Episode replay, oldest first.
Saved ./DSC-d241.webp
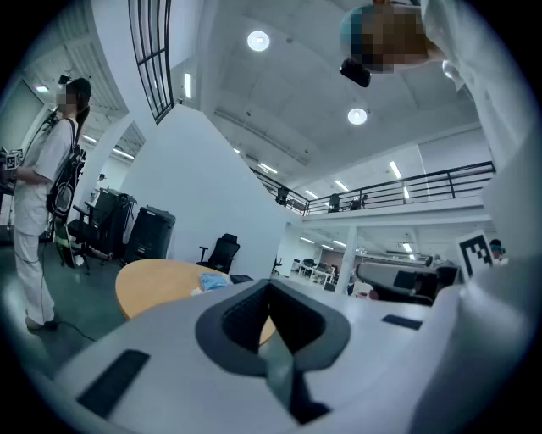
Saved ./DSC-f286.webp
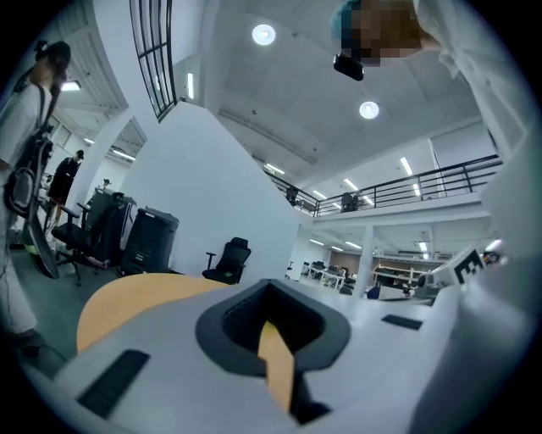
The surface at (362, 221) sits 2.95 m from the camera.
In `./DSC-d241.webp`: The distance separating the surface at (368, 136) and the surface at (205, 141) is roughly 5.00 m.
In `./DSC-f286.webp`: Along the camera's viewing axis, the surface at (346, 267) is 6.48 m out.
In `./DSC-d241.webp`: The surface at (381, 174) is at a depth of 4.42 m.
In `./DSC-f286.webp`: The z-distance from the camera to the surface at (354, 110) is 2.89 m.
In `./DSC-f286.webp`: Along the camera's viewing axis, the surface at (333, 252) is 7.42 m out.
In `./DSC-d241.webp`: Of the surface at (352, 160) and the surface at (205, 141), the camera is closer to the surface at (205, 141).
